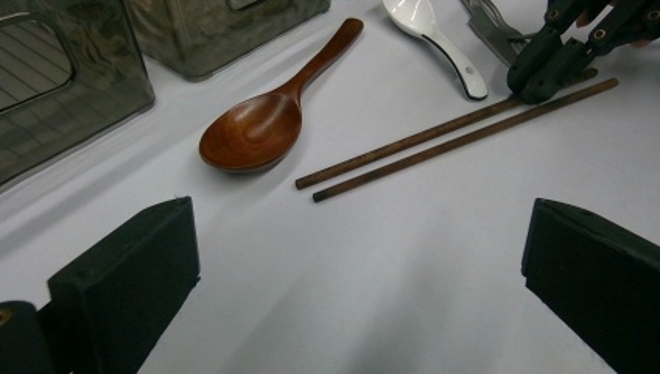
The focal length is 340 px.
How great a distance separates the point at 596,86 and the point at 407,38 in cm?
14.4

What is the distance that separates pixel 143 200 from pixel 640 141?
0.953 ft

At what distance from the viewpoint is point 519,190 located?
0.581 feet

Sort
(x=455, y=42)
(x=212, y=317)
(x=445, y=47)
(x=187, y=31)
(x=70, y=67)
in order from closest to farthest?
(x=212, y=317)
(x=70, y=67)
(x=187, y=31)
(x=445, y=47)
(x=455, y=42)

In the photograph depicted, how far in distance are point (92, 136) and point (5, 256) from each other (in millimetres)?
66

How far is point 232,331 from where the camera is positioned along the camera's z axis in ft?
0.398

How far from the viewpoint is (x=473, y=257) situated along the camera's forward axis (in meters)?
0.150

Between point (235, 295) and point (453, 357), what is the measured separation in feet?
0.277

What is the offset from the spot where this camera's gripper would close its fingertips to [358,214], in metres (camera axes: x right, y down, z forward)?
(0.004, 0.005, 0.045)

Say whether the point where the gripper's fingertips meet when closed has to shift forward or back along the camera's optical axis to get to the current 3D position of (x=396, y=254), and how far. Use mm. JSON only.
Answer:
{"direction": "forward", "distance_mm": 33}

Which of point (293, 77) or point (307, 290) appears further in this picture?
point (293, 77)

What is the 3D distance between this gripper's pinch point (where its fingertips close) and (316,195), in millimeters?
50

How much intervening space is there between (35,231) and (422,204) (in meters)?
0.169

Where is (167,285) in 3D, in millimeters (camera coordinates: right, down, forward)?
(-36, 22, 75)

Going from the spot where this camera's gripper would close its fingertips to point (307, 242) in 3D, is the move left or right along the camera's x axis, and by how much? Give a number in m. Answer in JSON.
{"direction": "left", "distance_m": 0.019}

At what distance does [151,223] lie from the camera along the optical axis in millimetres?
73

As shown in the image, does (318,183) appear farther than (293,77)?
No

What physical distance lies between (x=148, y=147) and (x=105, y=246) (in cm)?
12.1

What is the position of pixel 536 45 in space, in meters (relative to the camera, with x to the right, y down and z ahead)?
(0.132, -0.090, 0.215)

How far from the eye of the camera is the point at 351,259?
14.3 cm

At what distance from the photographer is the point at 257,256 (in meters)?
0.140

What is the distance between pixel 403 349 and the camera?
0.404ft

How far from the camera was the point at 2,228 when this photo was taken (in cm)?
13.7

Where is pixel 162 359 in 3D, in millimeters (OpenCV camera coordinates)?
(-57, 58, 114)

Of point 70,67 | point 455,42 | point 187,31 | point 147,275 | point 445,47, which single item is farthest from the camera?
point 455,42

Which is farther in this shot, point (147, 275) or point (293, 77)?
point (293, 77)

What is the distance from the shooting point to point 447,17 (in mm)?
296
